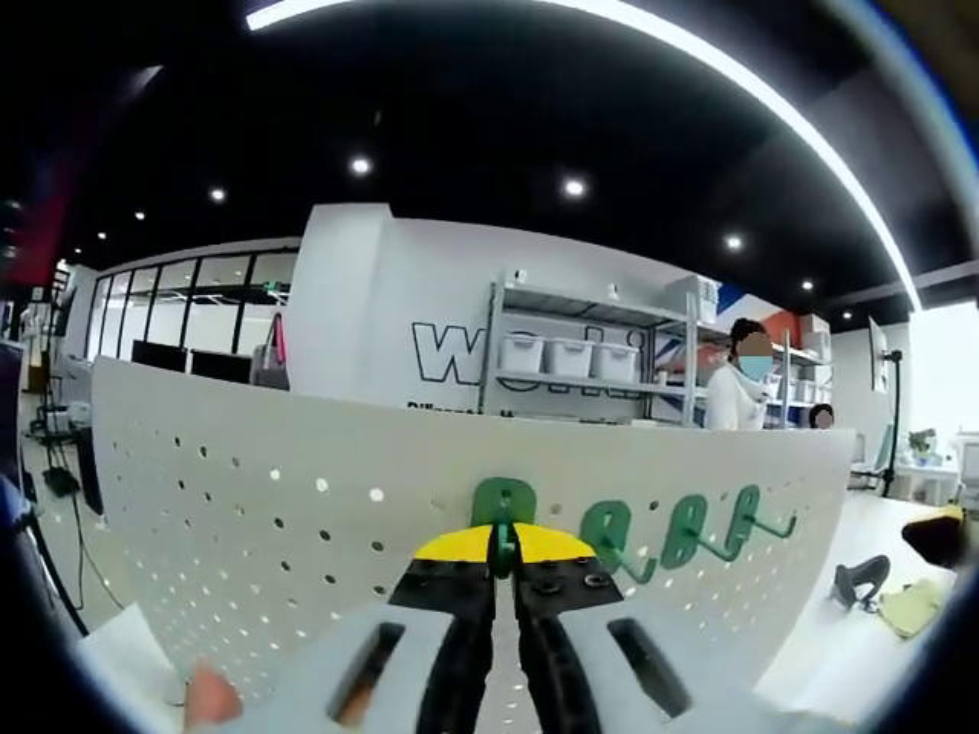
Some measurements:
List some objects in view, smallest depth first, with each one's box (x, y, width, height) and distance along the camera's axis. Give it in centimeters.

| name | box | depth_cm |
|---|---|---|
| white storage bin | [499, 333, 46, 40] | 204.9 |
| white storage bin | [545, 338, 49, 40] | 206.7 |
| white storage bin | [590, 343, 49, 39] | 207.6 |
| grey metal shelf | [477, 280, 349, 148] | 218.4 |
| white storage bin | [763, 373, 19, 26] | 234.2 |

